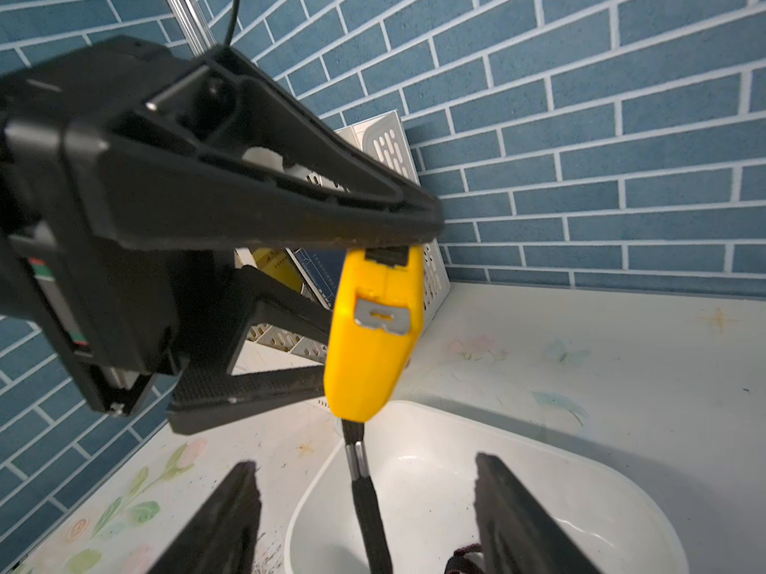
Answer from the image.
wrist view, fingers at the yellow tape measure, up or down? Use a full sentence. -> To face the yellow tape measure head-on, the arm should shift in its camera frame up.
